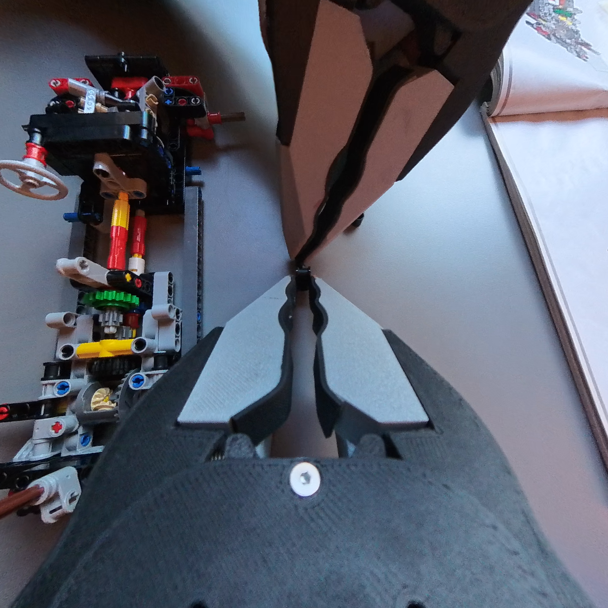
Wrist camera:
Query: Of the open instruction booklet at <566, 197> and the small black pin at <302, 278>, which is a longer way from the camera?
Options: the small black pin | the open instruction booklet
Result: the open instruction booklet
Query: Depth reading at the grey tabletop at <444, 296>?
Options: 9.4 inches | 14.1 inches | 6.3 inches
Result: 6.3 inches
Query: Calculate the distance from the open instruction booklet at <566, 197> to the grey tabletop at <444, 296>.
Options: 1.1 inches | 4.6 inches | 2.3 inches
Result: 4.6 inches
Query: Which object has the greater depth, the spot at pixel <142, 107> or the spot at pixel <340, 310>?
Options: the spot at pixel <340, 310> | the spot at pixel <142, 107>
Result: the spot at pixel <142, 107>
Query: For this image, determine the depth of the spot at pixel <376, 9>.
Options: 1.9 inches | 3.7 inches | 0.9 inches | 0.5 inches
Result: 3.7 inches
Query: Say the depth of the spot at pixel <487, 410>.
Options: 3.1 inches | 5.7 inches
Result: 5.7 inches
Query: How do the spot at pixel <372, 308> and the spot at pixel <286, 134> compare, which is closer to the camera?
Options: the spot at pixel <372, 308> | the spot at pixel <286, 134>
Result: the spot at pixel <286, 134>
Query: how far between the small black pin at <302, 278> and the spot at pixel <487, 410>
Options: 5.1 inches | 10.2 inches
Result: 5.1 inches
